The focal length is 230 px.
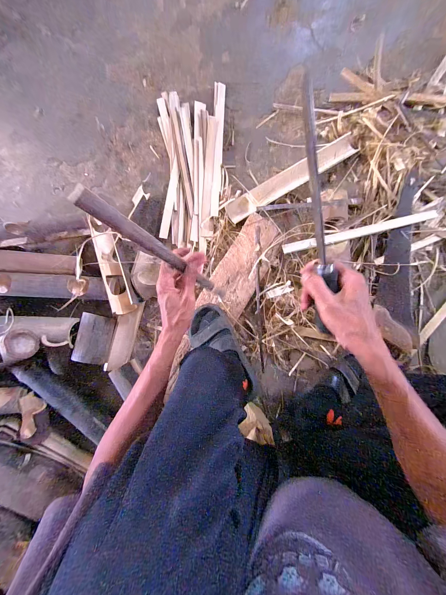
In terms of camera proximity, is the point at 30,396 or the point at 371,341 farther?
the point at 30,396

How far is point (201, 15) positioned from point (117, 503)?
145.3cm

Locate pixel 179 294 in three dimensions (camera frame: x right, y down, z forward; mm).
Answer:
(-71, -4, 386)

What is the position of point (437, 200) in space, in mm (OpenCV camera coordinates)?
(546, -247, 595)

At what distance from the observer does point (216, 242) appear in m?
0.66

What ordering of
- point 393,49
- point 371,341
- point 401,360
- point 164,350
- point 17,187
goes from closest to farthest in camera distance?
point 371,341
point 164,350
point 401,360
point 393,49
point 17,187

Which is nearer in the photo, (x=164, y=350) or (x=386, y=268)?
(x=164, y=350)

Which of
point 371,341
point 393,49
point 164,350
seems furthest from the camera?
point 393,49

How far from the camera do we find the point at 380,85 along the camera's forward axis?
630 millimetres

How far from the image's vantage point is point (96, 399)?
2.115 feet

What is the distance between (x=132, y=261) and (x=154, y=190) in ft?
0.75

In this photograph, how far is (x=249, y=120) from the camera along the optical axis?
68.2 cm

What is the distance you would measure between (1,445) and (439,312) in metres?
1.21

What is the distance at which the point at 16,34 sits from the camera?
2.542ft

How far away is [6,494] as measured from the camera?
0.61 metres

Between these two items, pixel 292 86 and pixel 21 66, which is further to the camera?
pixel 21 66

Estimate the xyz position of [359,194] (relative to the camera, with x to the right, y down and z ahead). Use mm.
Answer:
(372, -282, 639)

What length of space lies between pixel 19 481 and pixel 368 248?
3.670 ft

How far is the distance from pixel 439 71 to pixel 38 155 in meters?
1.20

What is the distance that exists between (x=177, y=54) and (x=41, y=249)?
733 millimetres

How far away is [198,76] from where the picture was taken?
713 millimetres

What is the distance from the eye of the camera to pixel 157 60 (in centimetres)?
72.9

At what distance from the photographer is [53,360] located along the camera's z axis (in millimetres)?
614
